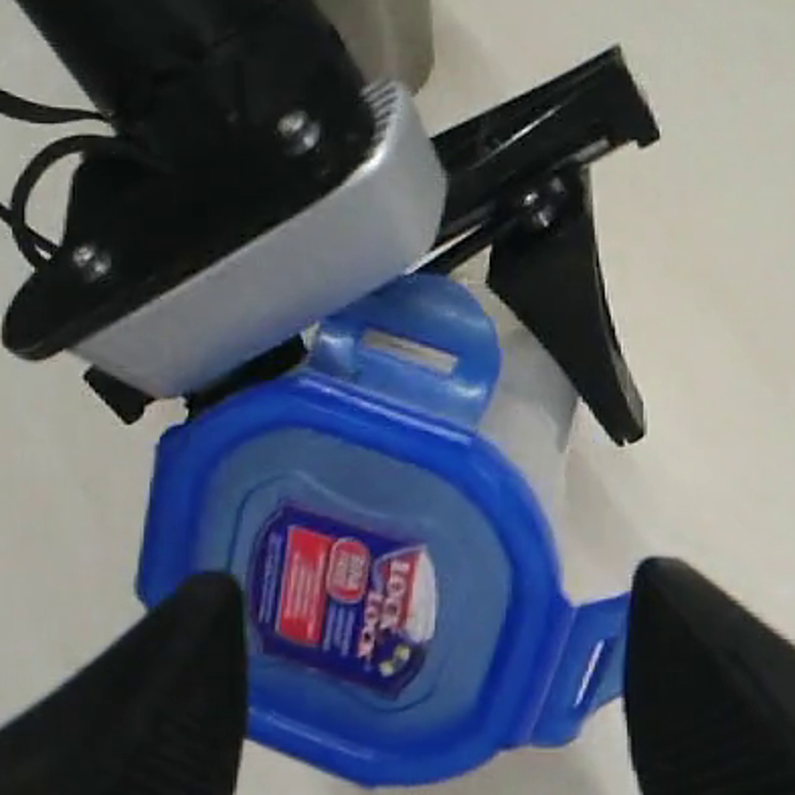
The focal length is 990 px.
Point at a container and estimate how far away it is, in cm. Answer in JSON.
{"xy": [373, 490], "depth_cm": 18.1}
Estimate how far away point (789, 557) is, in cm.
37.2
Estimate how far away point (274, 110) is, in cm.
16.5
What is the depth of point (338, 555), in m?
0.185
